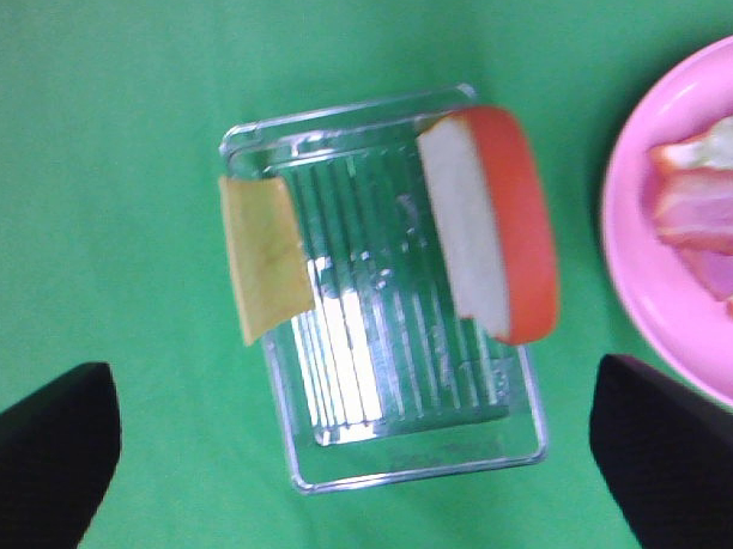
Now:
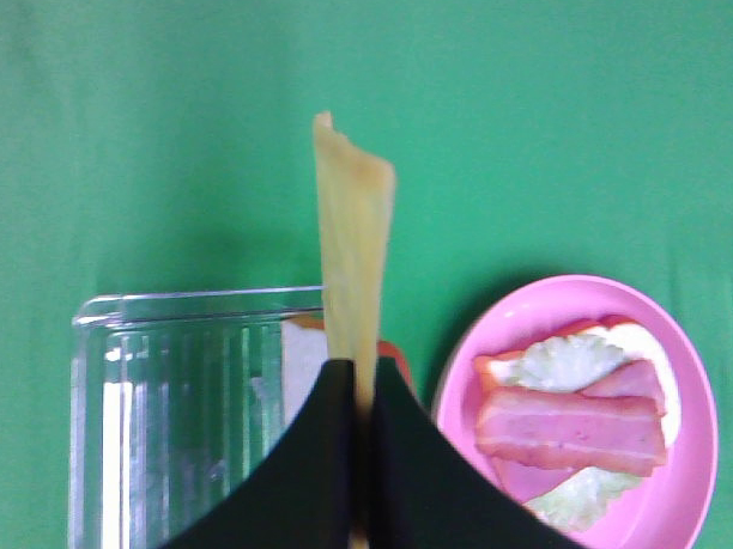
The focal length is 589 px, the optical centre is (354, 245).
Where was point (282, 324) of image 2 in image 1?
[418, 140]
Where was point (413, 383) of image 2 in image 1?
[576, 186]
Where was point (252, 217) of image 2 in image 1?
[373, 36]
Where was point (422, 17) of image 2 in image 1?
out of view
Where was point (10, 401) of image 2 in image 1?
[193, 236]
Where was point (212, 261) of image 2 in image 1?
[341, 88]
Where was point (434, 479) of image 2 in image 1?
on the gripper
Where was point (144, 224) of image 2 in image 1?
[273, 63]
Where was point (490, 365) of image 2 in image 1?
[667, 151]
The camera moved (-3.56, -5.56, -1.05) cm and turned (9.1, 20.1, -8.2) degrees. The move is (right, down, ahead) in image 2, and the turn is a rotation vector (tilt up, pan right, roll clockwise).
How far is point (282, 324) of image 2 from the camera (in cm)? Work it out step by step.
In image 1: (418, 140)
Lens distortion: small
With the camera's turn undone = (418, 140) rotated by (-9.1, -20.1, 8.2) degrees = (217, 229)
Shift in y = 229 − 324 = -95 px
Pixels from centre = 229 − 245 = -16 px
Depth = (focal length × move down − pixels from centre × move ahead) ÷ shift = (589 × (-5.56) − (-16) × (-1.05)) ÷ (-95) = (-3274.84 − 16.8) ÷ (-95) = -3291.64 ÷ (-95) = 34.6 cm
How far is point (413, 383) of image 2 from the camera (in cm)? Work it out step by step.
In image 1: (576, 186)
Lens distortion: small
With the camera's turn undone = (576, 186) rotated by (-9.1, -20.1, 8.2) degrees = (359, 297)
Shift in y = 297 − 383 = -86 px
Pixels from centre = 297 − 245 = 52 px
Depth = (focal length × move down − pixels from centre × move ahead) ÷ shift = (589 × (-5.56) − 52 × (-1.05)) ÷ (-86) = (-3274.84 − (-54.6)) ÷ (-86) = -3220.24 ÷ (-86) = 37.4 cm
